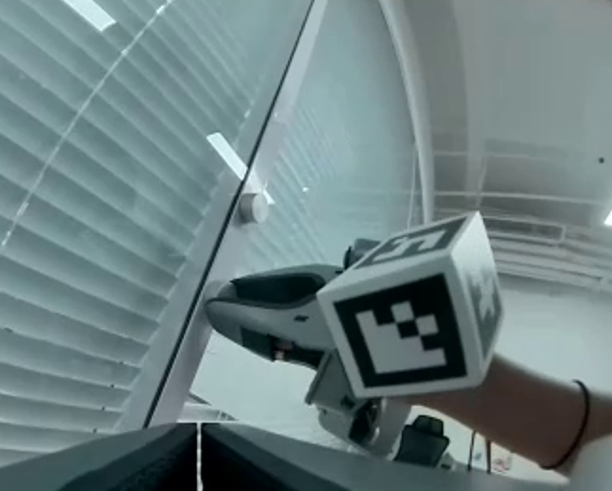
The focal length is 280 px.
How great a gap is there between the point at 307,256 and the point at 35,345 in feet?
1.350

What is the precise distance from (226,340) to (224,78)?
0.982ft

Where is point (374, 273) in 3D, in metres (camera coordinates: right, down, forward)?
(0.031, 0.012, 0.135)

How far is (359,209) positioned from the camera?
770 mm

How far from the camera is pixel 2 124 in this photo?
0.108 meters

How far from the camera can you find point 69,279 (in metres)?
0.155

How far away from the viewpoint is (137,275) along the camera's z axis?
0.210 metres

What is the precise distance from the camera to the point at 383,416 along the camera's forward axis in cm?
19.7

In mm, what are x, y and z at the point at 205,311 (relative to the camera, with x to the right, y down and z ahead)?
(-88, 60, 242)

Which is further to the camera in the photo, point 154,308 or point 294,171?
point 294,171

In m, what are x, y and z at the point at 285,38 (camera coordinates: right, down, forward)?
(-0.010, -0.310, 0.399)

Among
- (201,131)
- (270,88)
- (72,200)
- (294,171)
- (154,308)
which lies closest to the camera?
(72,200)

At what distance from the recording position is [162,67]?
22.4 centimetres

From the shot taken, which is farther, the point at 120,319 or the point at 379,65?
the point at 379,65

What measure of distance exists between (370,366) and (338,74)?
2.145 feet

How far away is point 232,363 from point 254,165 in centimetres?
22.9

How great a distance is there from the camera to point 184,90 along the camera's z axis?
25.0cm

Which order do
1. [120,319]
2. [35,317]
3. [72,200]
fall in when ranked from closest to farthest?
[35,317] → [72,200] → [120,319]

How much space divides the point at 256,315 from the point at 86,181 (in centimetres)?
16.3

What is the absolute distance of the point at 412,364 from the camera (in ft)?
0.442

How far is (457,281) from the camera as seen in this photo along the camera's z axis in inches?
4.71

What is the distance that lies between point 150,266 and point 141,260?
11mm

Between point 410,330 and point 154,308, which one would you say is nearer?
point 410,330
